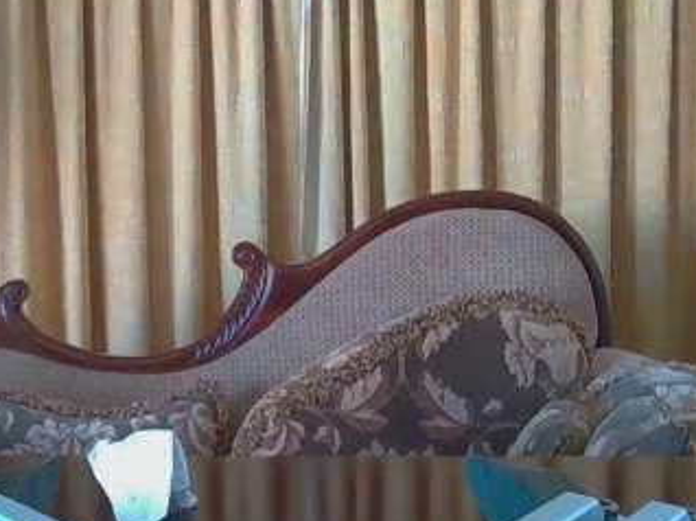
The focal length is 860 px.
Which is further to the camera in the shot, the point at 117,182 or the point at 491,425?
the point at 117,182

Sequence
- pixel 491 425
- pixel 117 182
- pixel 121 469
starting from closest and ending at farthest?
pixel 121 469 < pixel 491 425 < pixel 117 182

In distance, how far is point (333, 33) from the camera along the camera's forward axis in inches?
99.22

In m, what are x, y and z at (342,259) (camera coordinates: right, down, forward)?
(-0.018, -0.002, 2.019)

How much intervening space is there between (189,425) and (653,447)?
3.028ft

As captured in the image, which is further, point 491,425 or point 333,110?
point 333,110

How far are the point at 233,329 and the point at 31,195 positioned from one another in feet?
2.985

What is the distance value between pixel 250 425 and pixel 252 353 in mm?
284

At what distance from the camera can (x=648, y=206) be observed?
2.632 meters

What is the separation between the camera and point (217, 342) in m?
1.988

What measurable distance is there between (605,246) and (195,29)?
4.432 feet

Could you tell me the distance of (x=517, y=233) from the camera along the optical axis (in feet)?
6.560

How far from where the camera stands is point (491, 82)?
259.8 cm

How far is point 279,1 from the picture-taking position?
2500mm

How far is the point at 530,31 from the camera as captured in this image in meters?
2.598

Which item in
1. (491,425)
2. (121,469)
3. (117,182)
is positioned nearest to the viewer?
(121,469)

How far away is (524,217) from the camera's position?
201.3 cm

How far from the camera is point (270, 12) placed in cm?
249.7

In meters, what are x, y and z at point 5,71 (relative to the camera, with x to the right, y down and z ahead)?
(-1.026, -0.571, 2.466)

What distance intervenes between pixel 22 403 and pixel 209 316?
0.834 metres

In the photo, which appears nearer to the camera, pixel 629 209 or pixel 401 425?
pixel 401 425

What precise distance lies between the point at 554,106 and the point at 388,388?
1241mm

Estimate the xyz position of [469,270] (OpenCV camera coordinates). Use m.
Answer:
(0.261, 0.023, 1.953)
